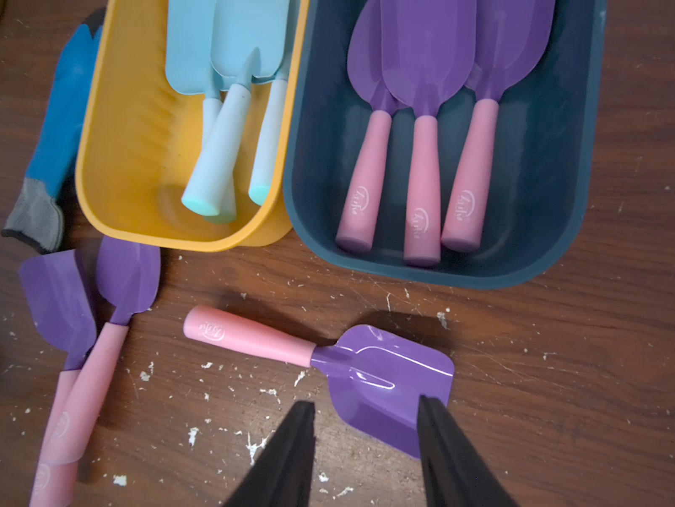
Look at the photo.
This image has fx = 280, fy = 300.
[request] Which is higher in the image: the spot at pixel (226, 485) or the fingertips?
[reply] the fingertips
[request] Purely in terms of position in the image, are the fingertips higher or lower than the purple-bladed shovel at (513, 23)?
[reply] lower
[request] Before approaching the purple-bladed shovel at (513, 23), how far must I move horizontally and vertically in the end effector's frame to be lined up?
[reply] right by 0.109 m, up by 0.135 m
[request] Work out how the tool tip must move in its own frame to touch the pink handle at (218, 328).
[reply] left by 0.109 m, down by 0.058 m, forward by 0.110 m
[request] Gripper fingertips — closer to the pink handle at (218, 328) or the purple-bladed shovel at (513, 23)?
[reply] pink handle
